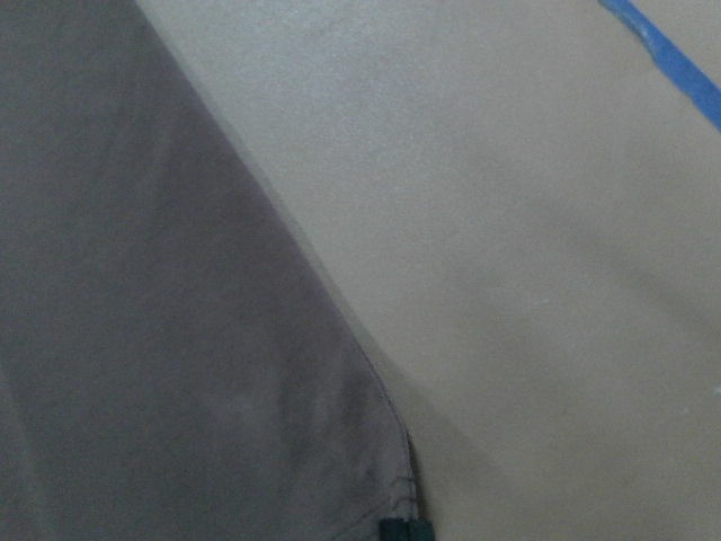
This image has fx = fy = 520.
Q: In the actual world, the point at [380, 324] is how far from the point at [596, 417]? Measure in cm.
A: 7.7 centimeters
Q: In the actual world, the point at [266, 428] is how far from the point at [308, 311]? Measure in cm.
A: 4.4 centimeters
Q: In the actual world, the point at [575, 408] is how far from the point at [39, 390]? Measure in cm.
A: 20.0 centimeters
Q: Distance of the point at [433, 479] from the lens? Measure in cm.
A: 17.3 centimeters
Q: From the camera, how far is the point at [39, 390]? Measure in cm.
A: 20.5 centimeters
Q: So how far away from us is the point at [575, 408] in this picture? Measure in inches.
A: 6.7 inches
